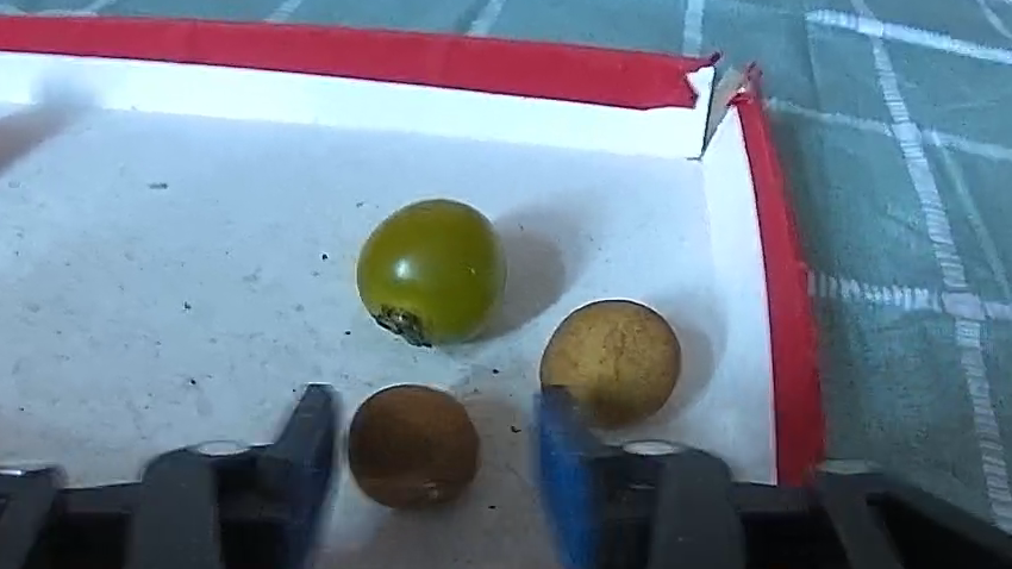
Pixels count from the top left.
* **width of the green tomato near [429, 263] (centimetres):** 3
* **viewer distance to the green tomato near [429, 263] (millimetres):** 200
